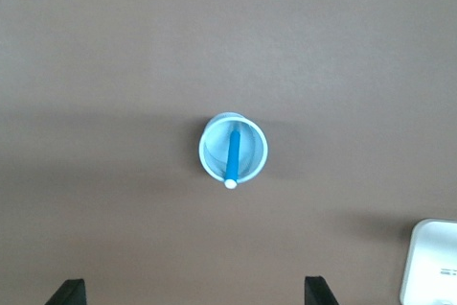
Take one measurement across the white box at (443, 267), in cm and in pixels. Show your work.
Actual size ≈ 13.9 cm
Endpoints: (437, 301), (453, 221)
Size in the image = sqrt((453 - 437)^2 + (301 - 221)^2) = 82 px
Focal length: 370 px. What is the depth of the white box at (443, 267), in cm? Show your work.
Distance = focal length * actual size / size in the image = 370 * 13.9 / 82 = 62.7 cm
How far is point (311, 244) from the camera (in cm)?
61.5
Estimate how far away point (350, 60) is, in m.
0.565
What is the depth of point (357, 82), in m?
0.571
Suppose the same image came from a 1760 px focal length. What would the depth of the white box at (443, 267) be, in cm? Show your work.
Distance = focal length * actual size / size in the image = 1760 * 13.9 / 82 = 298.3 cm
